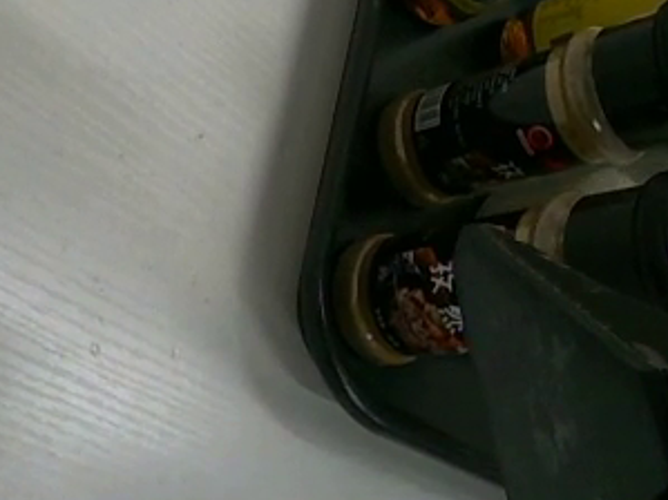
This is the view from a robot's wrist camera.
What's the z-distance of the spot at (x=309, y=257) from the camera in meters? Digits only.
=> 0.248
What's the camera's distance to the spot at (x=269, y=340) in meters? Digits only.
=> 0.254
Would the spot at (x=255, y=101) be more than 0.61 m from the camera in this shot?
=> No.
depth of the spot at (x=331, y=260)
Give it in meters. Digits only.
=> 0.275
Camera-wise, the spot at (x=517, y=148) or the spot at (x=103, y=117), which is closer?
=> spot at (x=103, y=117)
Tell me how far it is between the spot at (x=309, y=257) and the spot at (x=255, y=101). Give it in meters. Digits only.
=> 0.053
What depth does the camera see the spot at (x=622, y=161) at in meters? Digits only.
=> 0.258
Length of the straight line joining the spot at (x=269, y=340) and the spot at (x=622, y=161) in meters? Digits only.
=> 0.113
